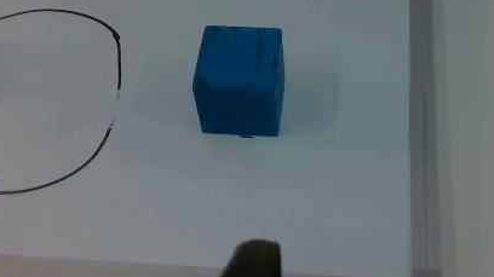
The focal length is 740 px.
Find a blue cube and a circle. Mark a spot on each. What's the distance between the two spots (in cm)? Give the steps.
Blue cube: at (239, 69), depth: about 44.1 cm
Circle: at (24, 90), depth: about 50.4 cm
Gap across the image: about 15.2 cm
Depth gap = 50.4 - 44.1 = 6.3 cm
Distance = sqrt(gap across the image^2 + depth gap^2) = sqrt(15.2^2 + 6.3^2) = 16.5 cm
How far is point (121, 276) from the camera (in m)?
0.417
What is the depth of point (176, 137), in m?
0.476
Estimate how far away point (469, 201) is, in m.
0.448
